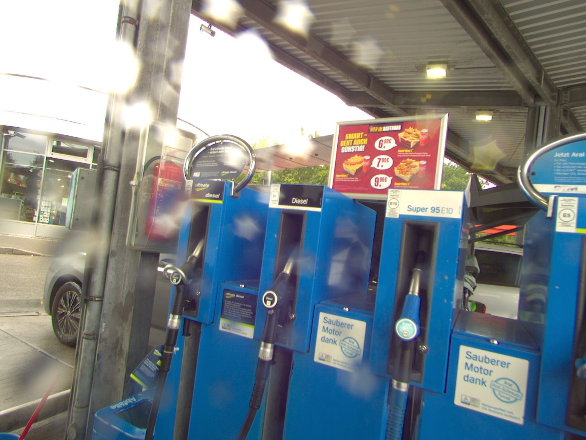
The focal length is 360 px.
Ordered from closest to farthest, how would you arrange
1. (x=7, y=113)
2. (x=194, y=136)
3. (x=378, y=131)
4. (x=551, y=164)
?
(x=378, y=131) < (x=194, y=136) < (x=551, y=164) < (x=7, y=113)

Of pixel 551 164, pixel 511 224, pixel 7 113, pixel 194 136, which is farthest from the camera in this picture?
pixel 7 113

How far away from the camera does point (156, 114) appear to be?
1.95 meters

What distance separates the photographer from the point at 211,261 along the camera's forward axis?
2.89 meters

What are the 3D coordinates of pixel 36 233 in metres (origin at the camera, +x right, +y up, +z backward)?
(-9.24, -0.48, -12.47)

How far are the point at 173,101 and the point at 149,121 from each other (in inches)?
7.0

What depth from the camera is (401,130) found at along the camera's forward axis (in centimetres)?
130

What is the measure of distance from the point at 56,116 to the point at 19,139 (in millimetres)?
3178

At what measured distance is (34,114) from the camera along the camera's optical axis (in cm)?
1226

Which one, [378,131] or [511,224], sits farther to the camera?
[511,224]

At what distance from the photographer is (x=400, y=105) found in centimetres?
137

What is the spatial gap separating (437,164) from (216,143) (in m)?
0.82

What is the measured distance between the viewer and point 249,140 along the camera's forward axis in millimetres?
1356

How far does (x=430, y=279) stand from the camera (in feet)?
7.45

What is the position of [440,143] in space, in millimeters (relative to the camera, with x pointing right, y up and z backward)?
(478, 240, -1218)

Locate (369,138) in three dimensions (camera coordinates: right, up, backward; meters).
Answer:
(0.30, 0.31, -1.48)

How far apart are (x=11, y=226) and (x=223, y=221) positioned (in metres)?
14.8

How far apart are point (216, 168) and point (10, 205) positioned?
15300 millimetres

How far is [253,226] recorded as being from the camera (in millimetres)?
1466

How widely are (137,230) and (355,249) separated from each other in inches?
43.8

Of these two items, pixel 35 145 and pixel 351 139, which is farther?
pixel 35 145

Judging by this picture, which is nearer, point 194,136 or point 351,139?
point 351,139

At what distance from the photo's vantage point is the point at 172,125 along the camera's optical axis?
6.38 ft
